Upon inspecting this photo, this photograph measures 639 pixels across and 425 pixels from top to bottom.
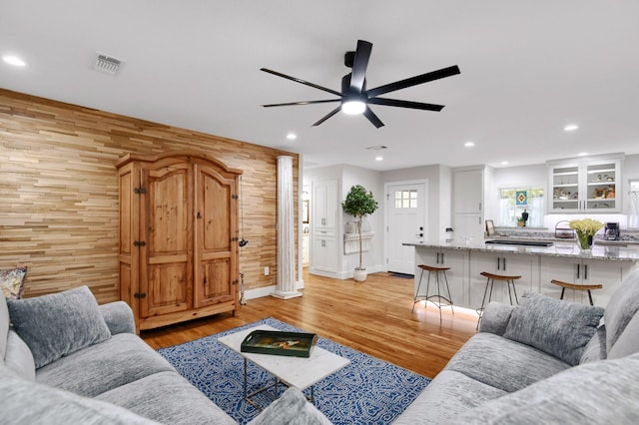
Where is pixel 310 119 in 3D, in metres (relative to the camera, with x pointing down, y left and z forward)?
(-1.15, 0.12, 3.73)

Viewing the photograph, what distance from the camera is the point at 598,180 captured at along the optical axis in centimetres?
571

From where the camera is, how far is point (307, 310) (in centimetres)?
435

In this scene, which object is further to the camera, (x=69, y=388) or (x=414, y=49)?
(x=414, y=49)

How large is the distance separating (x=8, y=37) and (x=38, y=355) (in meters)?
2.11

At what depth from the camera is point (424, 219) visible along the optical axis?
687cm

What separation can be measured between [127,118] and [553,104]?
482cm

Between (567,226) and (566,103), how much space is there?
4.41 meters

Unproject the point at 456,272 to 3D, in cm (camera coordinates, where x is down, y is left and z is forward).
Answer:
(81, -183, 406)

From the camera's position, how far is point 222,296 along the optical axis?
3.91 metres

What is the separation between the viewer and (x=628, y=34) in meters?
2.00

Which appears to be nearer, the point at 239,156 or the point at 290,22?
the point at 290,22

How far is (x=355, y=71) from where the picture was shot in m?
1.98

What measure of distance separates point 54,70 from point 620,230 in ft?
28.3

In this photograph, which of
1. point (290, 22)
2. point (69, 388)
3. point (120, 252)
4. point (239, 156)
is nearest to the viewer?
point (69, 388)

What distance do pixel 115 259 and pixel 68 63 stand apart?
211cm

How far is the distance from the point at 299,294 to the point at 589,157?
6.00 m

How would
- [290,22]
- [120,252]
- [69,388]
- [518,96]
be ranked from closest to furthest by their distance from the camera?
[69,388] < [290,22] < [518,96] < [120,252]

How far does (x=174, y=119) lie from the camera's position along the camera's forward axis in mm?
3791

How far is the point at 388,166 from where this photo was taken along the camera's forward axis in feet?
22.9

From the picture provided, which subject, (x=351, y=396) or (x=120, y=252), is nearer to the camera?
(x=351, y=396)

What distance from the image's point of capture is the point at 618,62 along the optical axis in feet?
7.73

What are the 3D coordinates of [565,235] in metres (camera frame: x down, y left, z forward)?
(0.43, -4.54, 5.61)
